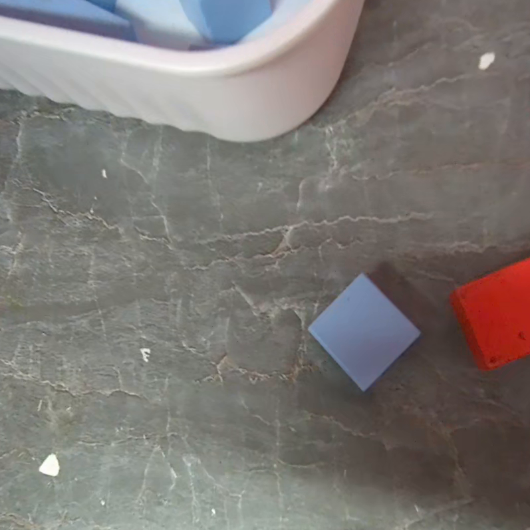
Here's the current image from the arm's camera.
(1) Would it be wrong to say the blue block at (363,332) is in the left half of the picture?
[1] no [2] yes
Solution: 2
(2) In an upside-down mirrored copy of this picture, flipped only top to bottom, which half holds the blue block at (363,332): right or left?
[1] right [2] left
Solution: 1
